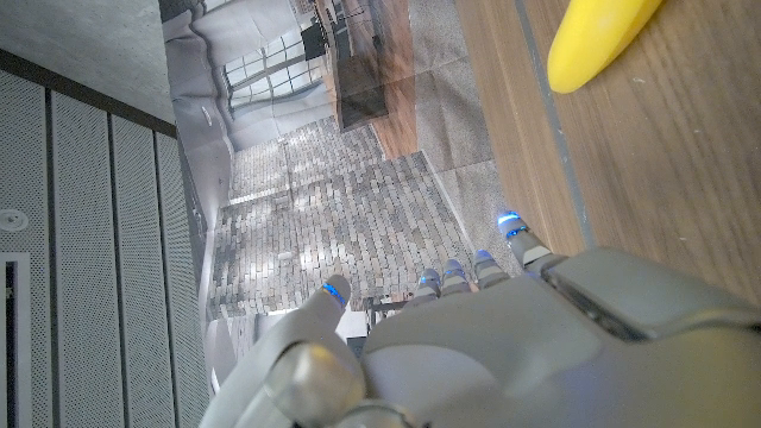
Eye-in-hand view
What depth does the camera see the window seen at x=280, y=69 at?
The depth is 692 millimetres.

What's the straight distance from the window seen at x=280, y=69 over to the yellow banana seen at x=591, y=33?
Looks like 734 millimetres.

